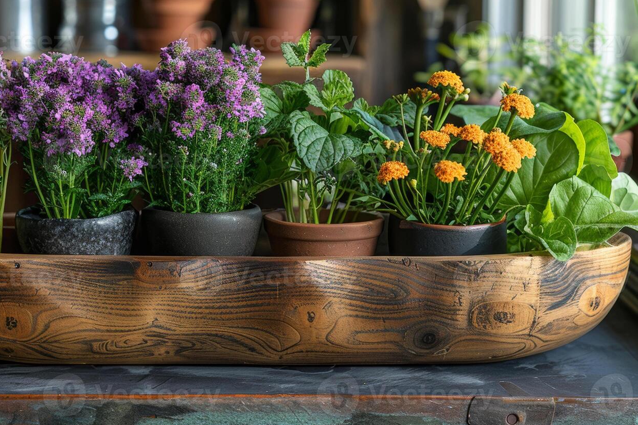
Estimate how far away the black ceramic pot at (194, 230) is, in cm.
171.9
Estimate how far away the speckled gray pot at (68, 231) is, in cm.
171.2
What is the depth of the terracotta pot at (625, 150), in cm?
204.4
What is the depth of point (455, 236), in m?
1.694
